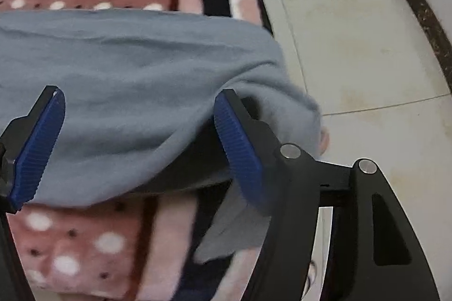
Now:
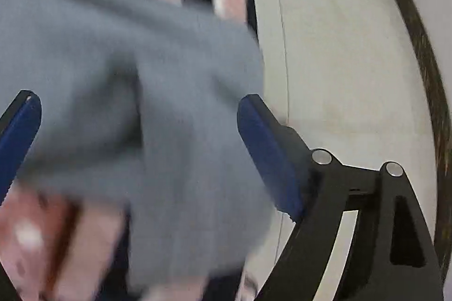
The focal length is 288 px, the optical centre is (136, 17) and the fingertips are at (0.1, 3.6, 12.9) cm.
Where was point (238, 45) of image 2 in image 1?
[260, 42]
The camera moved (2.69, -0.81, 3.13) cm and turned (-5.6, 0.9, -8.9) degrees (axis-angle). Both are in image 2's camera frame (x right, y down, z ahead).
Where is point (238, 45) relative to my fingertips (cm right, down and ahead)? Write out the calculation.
In image 1: (260, 42)
Lens distortion: too large to triangulate
Estimated depth ≈ 24.7 cm
Right of the camera ≈ 9.2 cm
Down from the camera ≈ 2.4 cm
From the fingertips = (right, down, depth) - fingertips = (9.2, 2.4, 24.7) - (0.1, 3.6, 12.9) = (9.1, -1.2, 11.8) cm
Between the fingers? no
